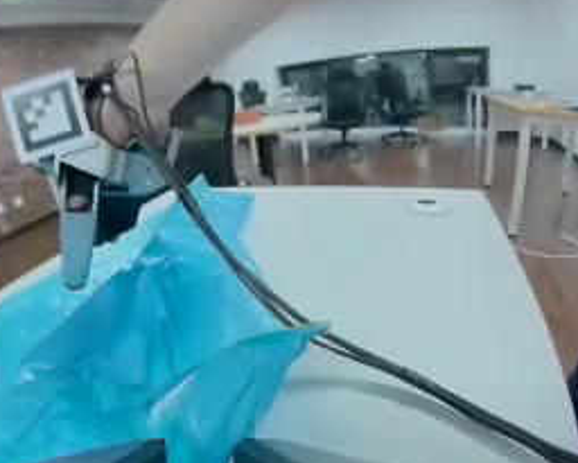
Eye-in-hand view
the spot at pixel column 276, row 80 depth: 591 cm
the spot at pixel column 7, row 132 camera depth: 293 cm
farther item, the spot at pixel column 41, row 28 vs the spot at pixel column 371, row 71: The spot at pixel column 371, row 71
